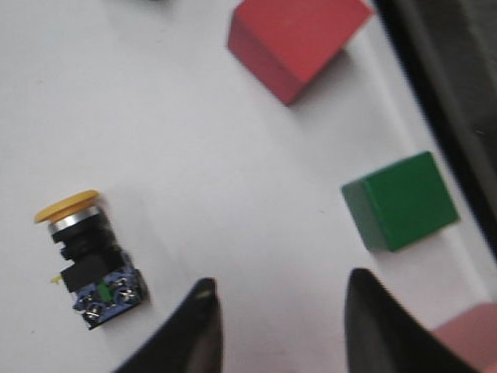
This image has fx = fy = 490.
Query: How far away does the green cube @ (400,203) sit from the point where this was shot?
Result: 0.292 m
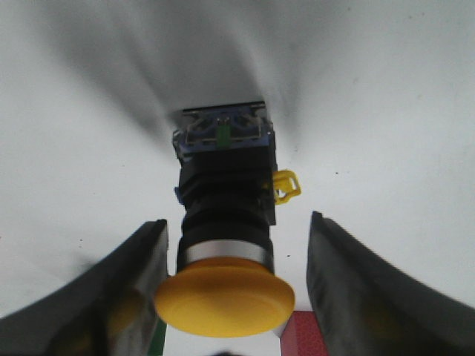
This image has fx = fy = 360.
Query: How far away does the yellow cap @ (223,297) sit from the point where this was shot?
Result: 0.087 m
